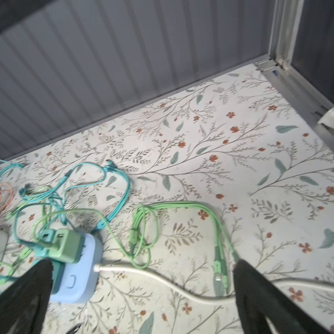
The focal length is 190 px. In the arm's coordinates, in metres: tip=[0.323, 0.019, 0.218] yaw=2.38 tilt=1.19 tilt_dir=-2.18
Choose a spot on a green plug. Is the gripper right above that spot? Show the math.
Green plug: at (68, 245)
Going straight down, the gripper lands at: (198, 305)
Error right in the image ≈ -0.176 m
Error up in the image ≈ 0.074 m
Image right, in the arm's axes = (cos(yaw), sin(yaw)) = (cos(2.38), sin(2.38)) = (-0.724, 0.690)
Image up, in the arm's axes = (-sin(yaw), cos(yaw)) = (-0.690, -0.724)
Move = error right × image right + error up × image up = -0.176 × (-0.724, 0.690) + 0.074 × (-0.690, -0.724) = (0.076, -0.175) m
New position = tip + move = (0.323, 0.019) + (0.076, -0.175) = (0.399, -0.156) m
Length of the move = √(0.076² + (-0.175)²) = 0.191 m
Lined up (within 0.02 m)? 0.191 ≥ 0.02, so no
